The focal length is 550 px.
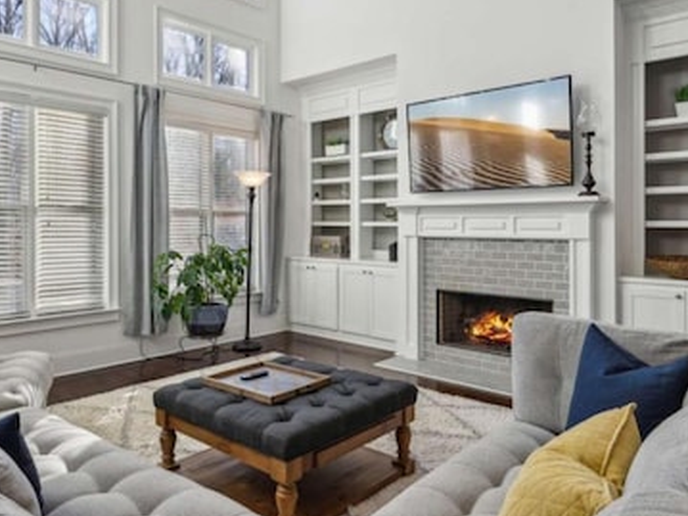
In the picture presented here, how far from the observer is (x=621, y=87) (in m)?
3.96

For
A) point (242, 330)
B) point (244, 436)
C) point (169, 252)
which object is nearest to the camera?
point (244, 436)

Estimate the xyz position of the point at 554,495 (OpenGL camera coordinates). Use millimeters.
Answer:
(429, -486, -1186)

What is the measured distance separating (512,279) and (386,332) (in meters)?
1.50

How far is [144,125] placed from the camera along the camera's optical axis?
4694 mm

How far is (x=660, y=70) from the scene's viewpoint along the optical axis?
410cm

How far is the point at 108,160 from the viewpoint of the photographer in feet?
15.0

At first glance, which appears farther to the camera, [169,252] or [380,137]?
[380,137]

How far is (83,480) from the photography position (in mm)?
1662

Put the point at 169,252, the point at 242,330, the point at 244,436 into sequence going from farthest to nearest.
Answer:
the point at 242,330
the point at 169,252
the point at 244,436

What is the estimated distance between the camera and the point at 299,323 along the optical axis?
6.16 metres

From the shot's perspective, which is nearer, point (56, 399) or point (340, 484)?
point (340, 484)

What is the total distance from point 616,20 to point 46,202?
4.47 meters

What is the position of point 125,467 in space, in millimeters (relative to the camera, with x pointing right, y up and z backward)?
(-708, -668, -1747)

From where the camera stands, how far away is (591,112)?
155 inches

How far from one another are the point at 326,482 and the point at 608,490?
1706mm

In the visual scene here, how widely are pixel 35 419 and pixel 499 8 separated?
4.26 meters

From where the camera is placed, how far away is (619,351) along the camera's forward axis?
188 cm

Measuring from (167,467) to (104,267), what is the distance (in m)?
2.47

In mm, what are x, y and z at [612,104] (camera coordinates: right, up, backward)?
(1850, 1076, -3902)

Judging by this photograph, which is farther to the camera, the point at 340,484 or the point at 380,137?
the point at 380,137

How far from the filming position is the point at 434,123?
4.70 m

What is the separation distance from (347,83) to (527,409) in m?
4.34
